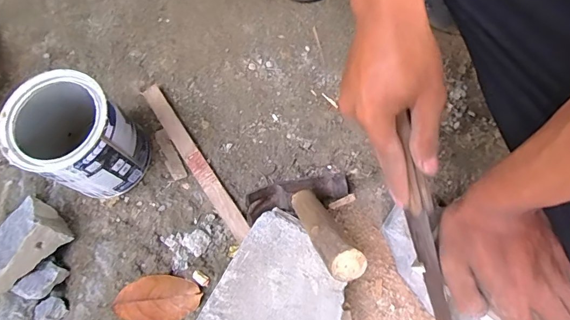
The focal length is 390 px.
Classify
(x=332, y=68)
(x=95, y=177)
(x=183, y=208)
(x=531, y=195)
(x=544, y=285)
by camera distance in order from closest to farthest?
(x=531, y=195), (x=544, y=285), (x=95, y=177), (x=183, y=208), (x=332, y=68)

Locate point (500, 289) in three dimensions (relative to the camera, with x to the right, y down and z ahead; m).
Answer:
(0.163, 0.097, 0.303)

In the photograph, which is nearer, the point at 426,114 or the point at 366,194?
the point at 426,114

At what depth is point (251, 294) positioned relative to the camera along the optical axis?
15.00 inches

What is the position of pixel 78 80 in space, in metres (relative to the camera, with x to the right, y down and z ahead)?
(-0.216, -0.083, 0.398)

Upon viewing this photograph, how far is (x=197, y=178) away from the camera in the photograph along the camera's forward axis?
0.489 meters

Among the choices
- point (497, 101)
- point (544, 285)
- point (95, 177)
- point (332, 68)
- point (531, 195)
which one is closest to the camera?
point (531, 195)

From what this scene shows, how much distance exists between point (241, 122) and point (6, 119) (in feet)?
0.860

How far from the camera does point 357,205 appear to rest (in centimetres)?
48.4

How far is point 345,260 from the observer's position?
286 mm

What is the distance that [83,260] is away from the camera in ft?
1.530

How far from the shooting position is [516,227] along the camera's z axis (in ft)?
1.017

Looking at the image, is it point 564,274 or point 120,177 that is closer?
point 564,274

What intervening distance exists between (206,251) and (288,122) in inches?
7.75

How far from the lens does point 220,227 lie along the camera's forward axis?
0.490 metres

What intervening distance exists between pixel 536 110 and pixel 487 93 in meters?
0.052

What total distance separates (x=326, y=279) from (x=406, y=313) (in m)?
0.124

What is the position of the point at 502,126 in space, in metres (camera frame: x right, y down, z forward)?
(0.194, -0.030, 0.353)

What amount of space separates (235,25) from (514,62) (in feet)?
1.262

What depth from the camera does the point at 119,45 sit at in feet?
1.821

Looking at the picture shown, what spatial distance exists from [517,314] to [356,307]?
17.9 centimetres

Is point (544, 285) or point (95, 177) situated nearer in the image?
point (544, 285)

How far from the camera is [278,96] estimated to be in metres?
0.536
